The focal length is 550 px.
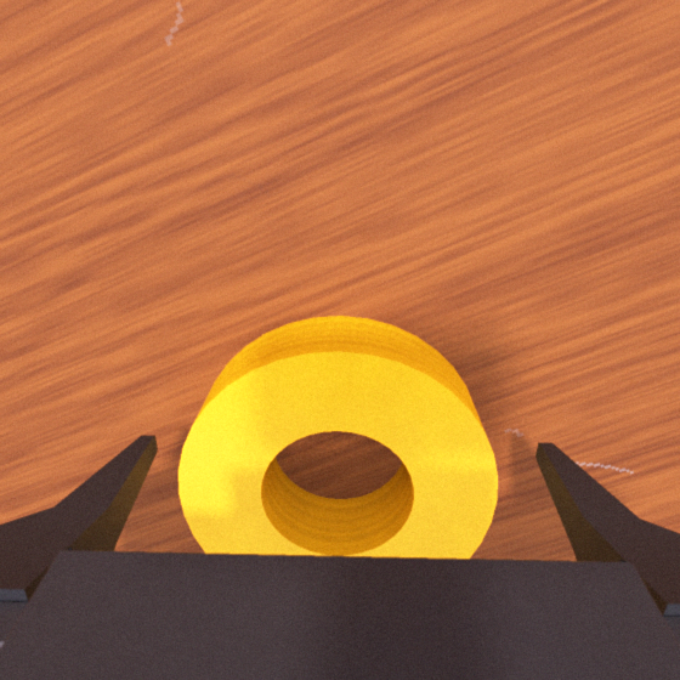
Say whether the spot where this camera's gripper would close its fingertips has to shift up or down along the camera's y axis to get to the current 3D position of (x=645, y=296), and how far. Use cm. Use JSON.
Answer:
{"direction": "up", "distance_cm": 3.0}

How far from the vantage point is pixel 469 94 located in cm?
10.2

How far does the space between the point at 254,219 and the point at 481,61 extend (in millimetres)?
52

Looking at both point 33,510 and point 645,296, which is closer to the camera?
point 645,296

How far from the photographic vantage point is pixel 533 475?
0.443 feet

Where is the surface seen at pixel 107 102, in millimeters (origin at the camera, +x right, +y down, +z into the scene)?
(-44, -45, 104)

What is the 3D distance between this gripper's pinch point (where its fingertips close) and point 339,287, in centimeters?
3.3

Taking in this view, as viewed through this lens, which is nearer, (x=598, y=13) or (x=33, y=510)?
(x=598, y=13)

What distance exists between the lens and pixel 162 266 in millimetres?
117

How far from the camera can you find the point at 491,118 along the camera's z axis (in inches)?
4.09

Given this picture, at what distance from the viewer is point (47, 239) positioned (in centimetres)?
11.5

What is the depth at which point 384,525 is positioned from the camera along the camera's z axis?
125 mm

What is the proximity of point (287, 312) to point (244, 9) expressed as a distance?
2.26 inches

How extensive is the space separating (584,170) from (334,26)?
54 mm

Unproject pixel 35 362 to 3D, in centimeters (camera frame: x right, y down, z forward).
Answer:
(-6.9, 0.5, 12.6)

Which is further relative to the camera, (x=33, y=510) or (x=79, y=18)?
(x=33, y=510)

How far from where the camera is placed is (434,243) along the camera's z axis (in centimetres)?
11.3

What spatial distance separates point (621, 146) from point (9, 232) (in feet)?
0.404

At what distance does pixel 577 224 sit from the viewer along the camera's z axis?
111 millimetres

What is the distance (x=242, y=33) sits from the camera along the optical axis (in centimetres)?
9.9

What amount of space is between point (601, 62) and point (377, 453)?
9.3 cm

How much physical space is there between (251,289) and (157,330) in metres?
0.024

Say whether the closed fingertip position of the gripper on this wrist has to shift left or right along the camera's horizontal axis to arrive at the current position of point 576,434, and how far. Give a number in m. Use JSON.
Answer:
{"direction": "right", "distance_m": 0.054}

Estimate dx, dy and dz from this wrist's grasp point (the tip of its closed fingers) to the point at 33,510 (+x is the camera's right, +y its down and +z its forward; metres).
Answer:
(-0.080, 0.023, 0.034)

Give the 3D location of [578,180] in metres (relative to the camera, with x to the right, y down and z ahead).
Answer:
(0.047, -0.031, 0.108)
